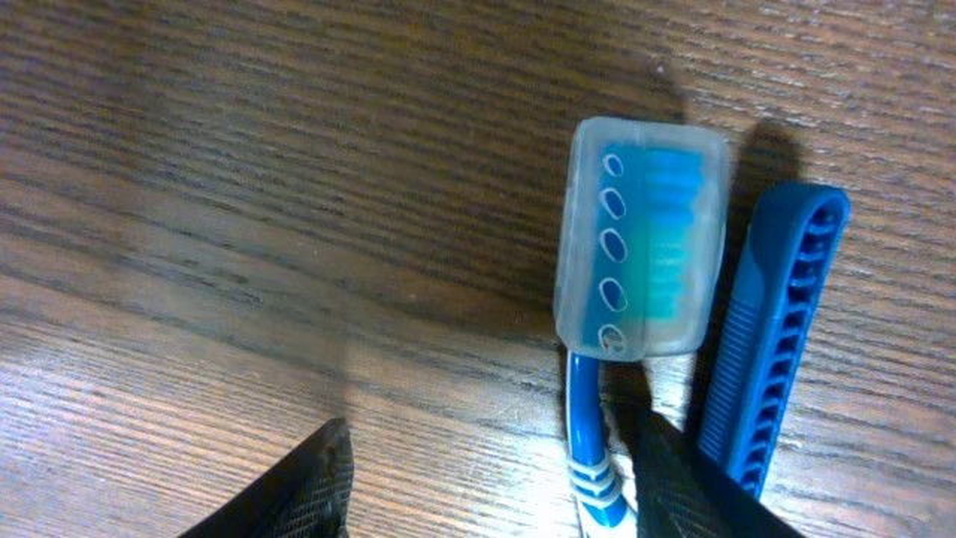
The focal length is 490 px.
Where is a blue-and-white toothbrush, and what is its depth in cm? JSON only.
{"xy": [646, 201], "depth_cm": 7.4}
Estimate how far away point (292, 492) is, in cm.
6.7
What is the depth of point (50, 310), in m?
0.103
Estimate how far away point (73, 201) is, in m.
0.095
